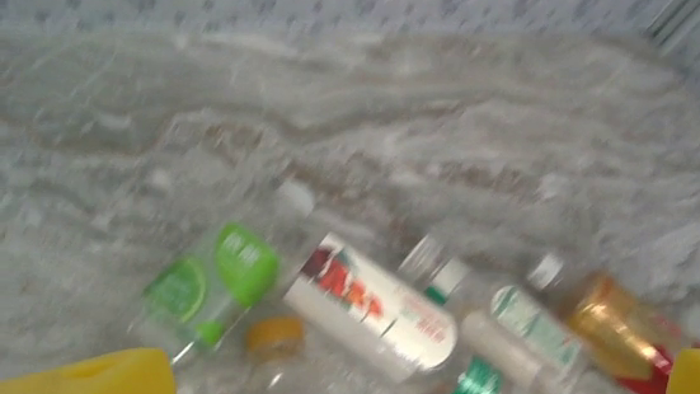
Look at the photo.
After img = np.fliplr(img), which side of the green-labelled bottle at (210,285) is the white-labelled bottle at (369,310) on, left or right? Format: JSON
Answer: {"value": "left"}
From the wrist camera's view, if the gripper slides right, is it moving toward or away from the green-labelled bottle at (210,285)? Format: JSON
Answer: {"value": "away from"}
